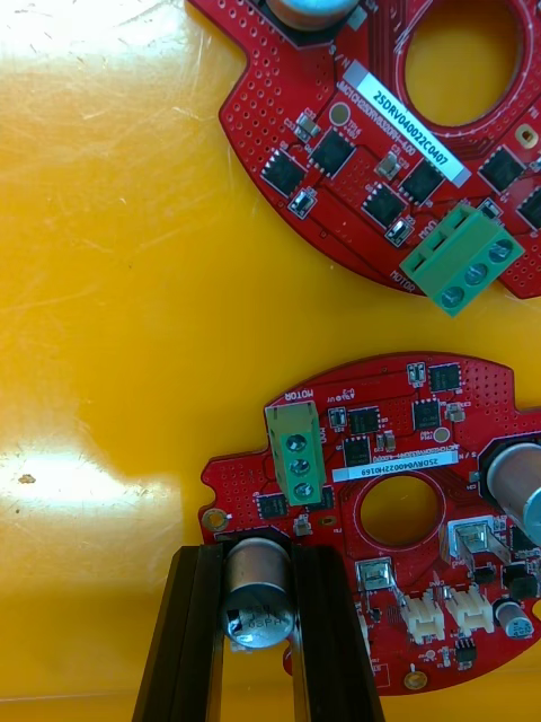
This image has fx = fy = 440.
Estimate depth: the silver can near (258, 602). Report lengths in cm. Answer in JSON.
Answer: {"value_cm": 8.9}
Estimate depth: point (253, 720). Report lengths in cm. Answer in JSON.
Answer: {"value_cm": 12.7}
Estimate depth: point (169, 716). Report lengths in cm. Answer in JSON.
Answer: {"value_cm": 6.4}
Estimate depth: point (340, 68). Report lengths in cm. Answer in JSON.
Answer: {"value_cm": 7.0}
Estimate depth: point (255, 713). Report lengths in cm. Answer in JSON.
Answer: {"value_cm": 12.8}
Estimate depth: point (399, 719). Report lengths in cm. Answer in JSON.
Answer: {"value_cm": 12.8}
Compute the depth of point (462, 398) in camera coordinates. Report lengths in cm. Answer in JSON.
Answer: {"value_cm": 9.6}
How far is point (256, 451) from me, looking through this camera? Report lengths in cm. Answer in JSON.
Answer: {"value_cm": 10.0}
